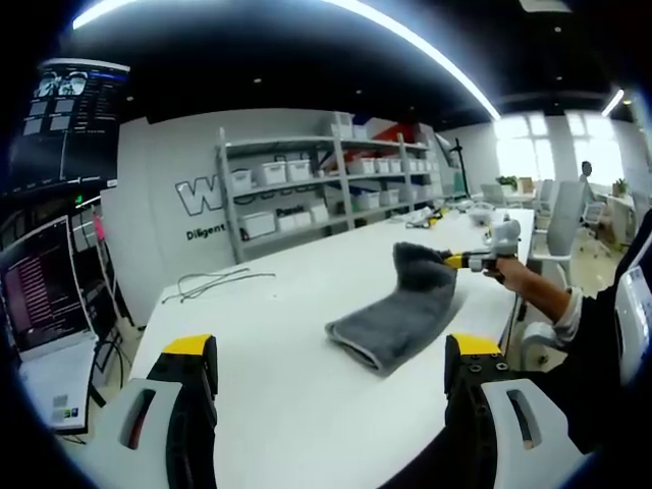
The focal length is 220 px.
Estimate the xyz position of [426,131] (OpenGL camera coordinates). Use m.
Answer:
(2.479, 2.865, -4.646)

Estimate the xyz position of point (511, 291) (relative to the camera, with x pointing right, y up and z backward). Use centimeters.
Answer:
(45.2, -12.0, -38.6)

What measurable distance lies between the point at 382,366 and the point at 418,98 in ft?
15.088

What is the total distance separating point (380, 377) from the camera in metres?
0.285

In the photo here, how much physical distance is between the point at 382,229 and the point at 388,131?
155.36 inches

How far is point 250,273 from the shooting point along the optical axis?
0.955 metres

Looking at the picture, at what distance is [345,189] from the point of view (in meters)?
2.831

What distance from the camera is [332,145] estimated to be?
3.089m

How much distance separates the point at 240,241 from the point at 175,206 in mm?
1082

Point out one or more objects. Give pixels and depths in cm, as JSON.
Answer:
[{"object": "grey towel", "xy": [393, 321], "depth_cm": 38.3}]

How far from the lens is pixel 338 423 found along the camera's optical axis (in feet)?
0.699

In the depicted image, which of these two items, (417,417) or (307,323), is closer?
(417,417)

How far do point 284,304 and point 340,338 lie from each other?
27.7 centimetres

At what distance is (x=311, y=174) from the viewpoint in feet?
10.448

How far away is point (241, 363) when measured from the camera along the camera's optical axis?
0.357 metres

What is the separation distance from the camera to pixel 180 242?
226.3 cm

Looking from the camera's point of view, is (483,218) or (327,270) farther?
(483,218)

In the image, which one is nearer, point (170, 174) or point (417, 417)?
point (417, 417)
